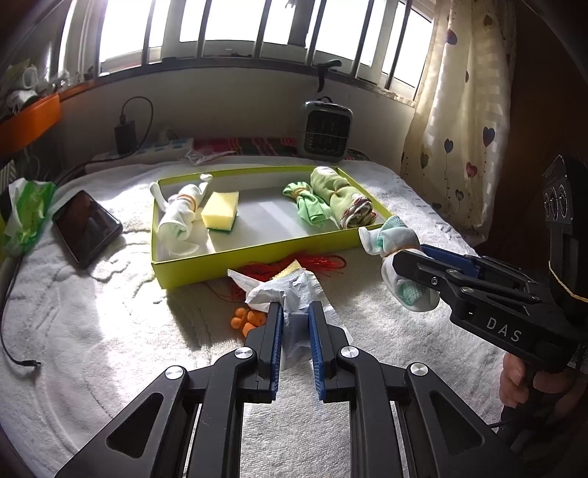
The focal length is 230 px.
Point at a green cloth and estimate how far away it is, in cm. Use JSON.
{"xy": [309, 206], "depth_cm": 27.5}
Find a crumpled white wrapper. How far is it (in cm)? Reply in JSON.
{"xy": [285, 292], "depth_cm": 11.3}
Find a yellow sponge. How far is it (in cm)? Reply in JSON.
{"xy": [221, 211], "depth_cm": 21.8}
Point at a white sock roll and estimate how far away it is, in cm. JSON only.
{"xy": [180, 217], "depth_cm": 19.7}
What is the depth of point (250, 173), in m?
0.300
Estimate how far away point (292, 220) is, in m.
0.276
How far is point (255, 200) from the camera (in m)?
0.295
